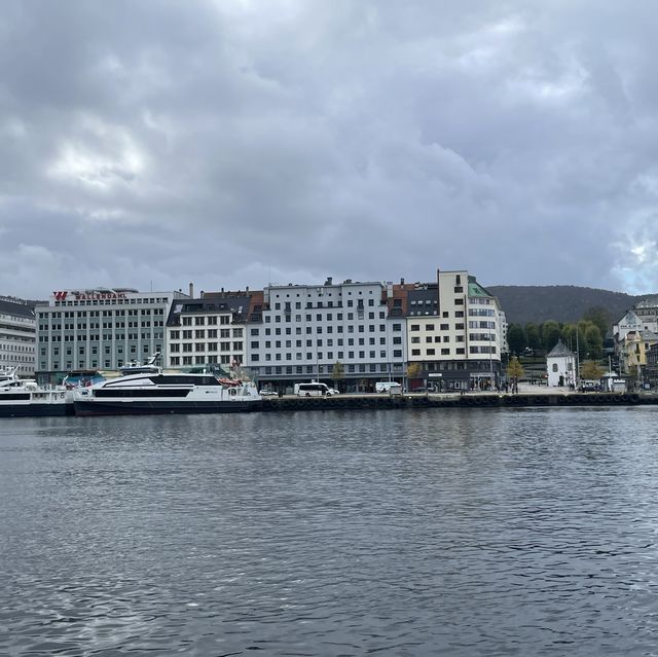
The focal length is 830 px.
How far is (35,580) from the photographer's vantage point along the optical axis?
2405cm

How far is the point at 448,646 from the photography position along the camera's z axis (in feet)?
59.5

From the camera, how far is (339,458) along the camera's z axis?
2218 inches

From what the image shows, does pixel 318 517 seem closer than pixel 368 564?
No

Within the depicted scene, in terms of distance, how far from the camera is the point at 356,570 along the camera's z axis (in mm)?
24609

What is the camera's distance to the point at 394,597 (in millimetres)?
21828

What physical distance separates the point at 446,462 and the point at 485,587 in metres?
29.9

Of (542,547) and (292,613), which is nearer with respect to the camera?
(292,613)

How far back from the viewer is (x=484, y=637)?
61.1 ft

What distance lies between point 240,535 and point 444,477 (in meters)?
17.5

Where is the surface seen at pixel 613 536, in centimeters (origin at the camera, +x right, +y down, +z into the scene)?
(989, 722, 2875)

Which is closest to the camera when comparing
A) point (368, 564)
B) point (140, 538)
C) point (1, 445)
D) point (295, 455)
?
point (368, 564)

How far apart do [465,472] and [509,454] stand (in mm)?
11118

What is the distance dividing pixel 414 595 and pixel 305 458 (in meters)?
35.1

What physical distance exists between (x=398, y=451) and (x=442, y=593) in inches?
1519

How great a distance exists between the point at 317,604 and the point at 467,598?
3.93 metres

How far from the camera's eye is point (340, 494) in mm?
39125

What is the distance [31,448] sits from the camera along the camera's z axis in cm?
6912

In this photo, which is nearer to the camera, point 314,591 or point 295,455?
point 314,591

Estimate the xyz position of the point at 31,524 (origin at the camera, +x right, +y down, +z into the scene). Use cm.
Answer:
(-1179, 778, 3275)

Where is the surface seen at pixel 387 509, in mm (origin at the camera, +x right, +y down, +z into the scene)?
(2435, 7586, 34656)

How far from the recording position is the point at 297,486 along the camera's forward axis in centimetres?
4181

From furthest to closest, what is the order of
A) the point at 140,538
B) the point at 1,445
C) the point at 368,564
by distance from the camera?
the point at 1,445
the point at 140,538
the point at 368,564
